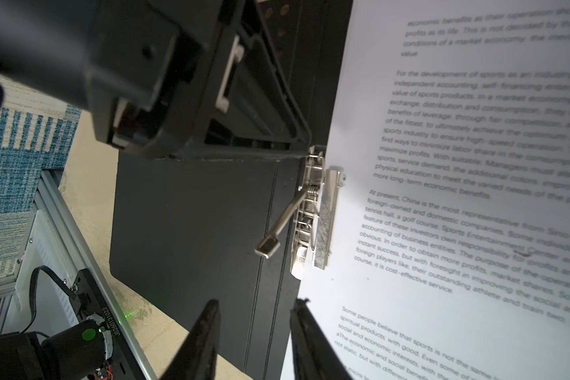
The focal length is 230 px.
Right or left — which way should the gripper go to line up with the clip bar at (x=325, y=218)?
right
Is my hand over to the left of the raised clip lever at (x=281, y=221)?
yes
